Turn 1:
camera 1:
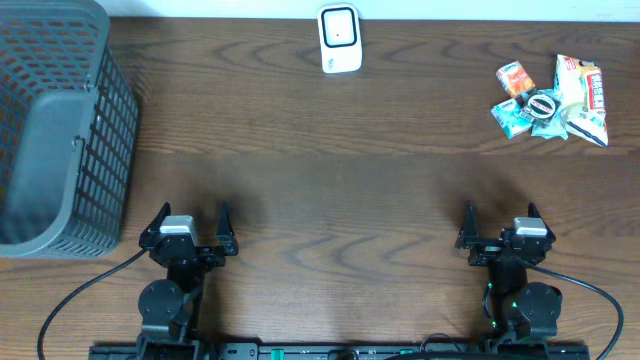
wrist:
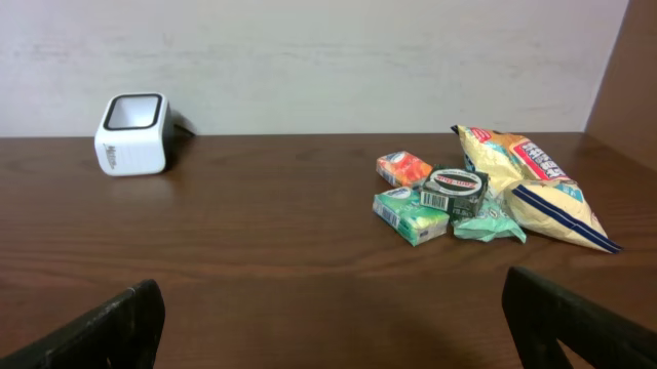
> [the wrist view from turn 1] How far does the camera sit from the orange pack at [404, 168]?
18 inches
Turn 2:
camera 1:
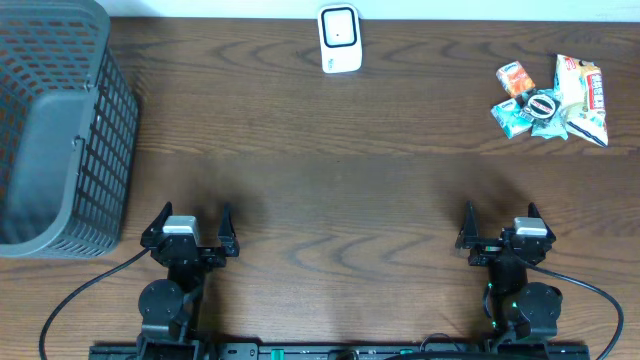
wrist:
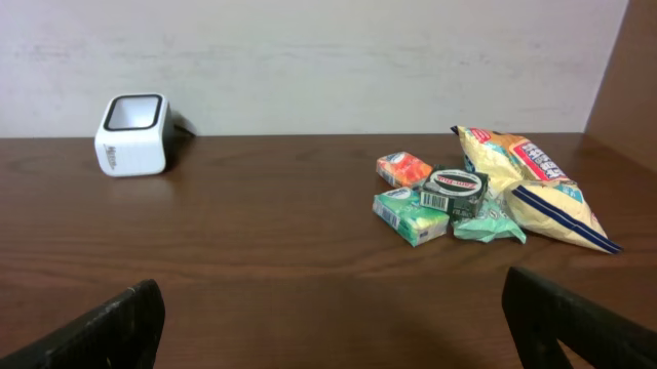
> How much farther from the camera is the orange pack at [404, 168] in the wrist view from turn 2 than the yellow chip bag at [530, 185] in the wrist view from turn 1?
4 inches
